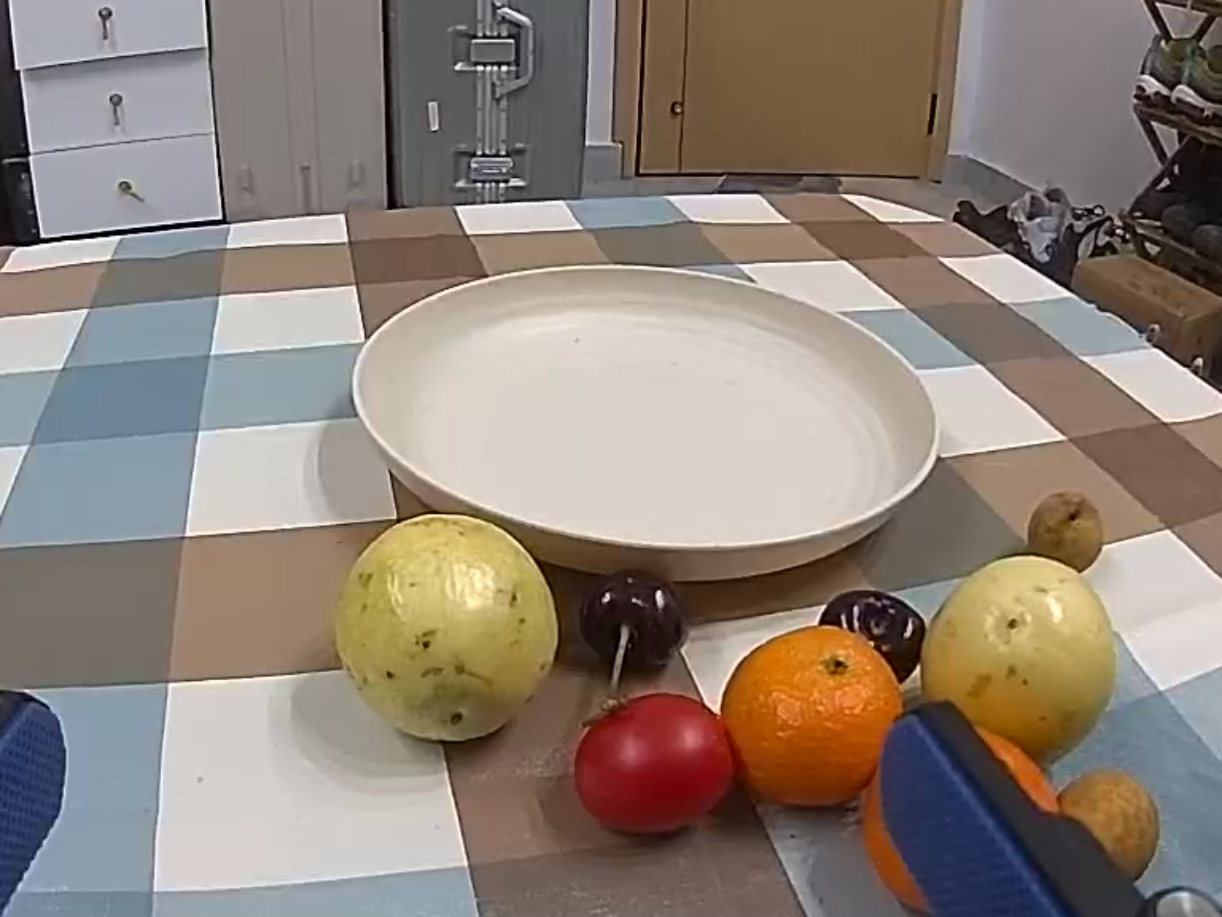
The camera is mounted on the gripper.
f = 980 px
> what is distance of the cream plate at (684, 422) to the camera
Around 34.3 centimetres.
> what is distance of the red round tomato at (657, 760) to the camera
Around 18.5 centimetres.
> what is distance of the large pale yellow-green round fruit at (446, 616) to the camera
Around 19.7 centimetres.
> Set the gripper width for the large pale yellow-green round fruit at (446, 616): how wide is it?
4.8 centimetres or so.
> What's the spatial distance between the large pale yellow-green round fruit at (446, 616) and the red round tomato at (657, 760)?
They're about 5.2 centimetres apart.
